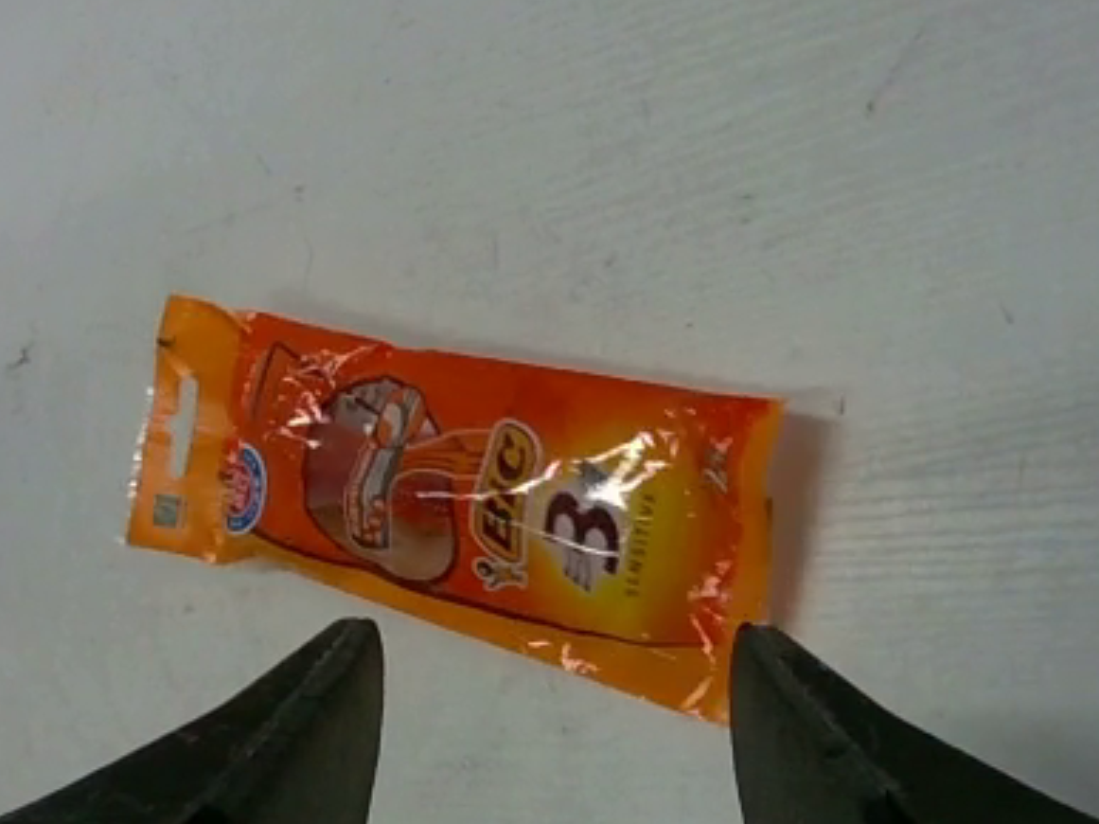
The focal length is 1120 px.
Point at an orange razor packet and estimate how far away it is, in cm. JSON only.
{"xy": [558, 515], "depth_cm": 25.4}
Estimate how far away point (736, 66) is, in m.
0.268
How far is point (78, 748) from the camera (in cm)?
35.9
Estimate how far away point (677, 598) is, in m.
0.242
